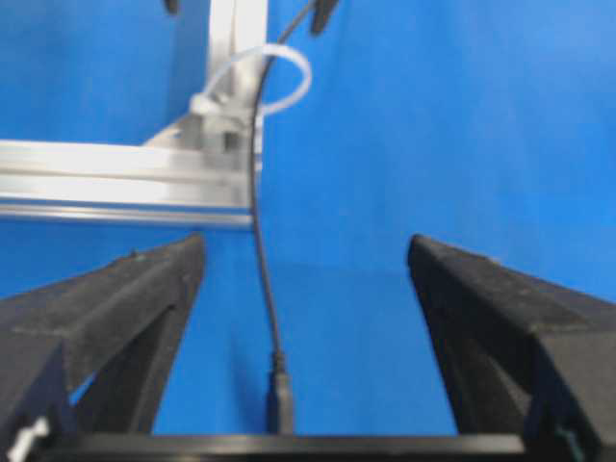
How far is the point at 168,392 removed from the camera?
11.00 inches

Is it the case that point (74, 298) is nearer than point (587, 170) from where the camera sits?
Yes

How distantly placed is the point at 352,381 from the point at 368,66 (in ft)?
0.61

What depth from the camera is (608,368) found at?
7.4 centimetres

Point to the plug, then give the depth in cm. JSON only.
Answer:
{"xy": [280, 396], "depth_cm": 24.9}

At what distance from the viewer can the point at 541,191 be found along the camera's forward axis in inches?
13.64

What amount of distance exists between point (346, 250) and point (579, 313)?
0.23m

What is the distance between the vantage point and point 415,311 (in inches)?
12.15

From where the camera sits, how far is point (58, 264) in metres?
0.30

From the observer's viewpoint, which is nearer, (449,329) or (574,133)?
(449,329)

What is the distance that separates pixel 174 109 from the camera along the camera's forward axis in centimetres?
34.0

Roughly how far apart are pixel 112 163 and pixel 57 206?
0.111 feet

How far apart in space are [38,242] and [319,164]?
0.493ft

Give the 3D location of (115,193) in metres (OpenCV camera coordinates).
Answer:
(-0.086, -0.015, 0.288)

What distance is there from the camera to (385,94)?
36.2 centimetres

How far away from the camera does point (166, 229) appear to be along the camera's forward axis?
31.1 cm

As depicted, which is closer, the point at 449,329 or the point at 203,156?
the point at 449,329

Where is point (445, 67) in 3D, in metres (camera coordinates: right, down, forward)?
(0.091, -0.098, 0.375)
